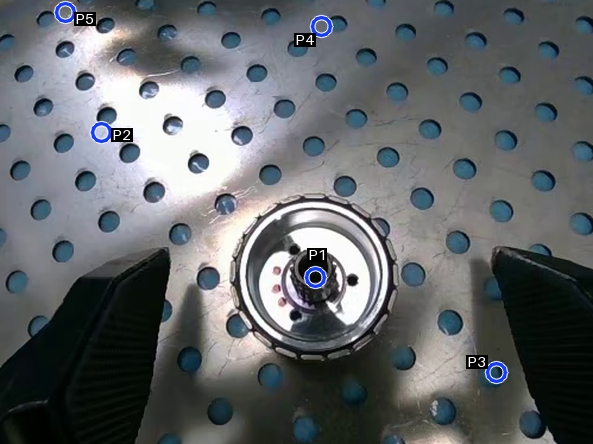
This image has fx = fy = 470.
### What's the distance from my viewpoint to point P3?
11.6 cm

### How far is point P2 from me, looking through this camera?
14.0 cm

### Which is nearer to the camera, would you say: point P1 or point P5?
point P1

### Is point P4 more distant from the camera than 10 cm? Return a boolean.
true

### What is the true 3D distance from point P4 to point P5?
8.8 cm

